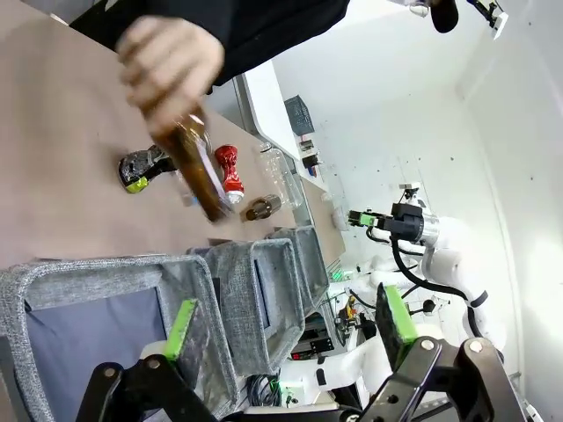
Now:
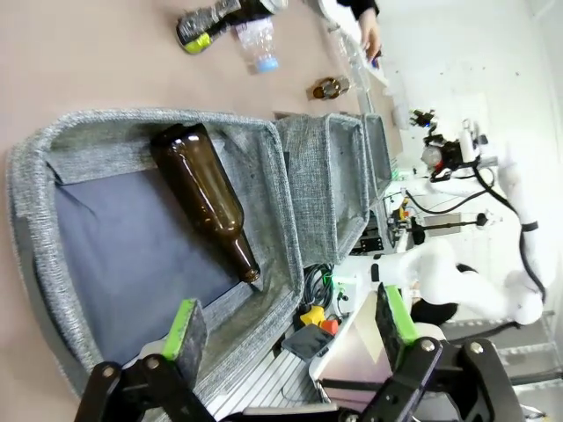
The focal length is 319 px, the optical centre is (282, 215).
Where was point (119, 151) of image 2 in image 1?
[74, 284]
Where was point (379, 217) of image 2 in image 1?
[326, 318]
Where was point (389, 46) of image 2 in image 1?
[326, 150]
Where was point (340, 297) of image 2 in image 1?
[289, 400]
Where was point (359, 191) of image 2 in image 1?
[293, 302]
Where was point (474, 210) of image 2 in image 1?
[420, 298]
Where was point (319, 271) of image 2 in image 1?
[265, 378]
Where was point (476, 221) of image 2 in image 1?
[423, 309]
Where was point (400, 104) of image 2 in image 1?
[339, 207]
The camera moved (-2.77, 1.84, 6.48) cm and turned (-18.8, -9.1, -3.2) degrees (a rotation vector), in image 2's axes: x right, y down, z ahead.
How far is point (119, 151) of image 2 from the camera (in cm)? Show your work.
Match in image 1: (74, 284)
Lens distortion: too large to triangulate
Estimated depth ≈ 24.7 cm
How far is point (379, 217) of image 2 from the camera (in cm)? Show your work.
Match in image 1: (326, 318)
Lens distortion: small
Without the rotation = (326, 318) rotated by (18.8, 9.1, 3.2) degrees = (373, 215)
Disparity in x = 373 − 379 = -6 px, too small to triangulate
Estimated depth ≈ 197.4 cm
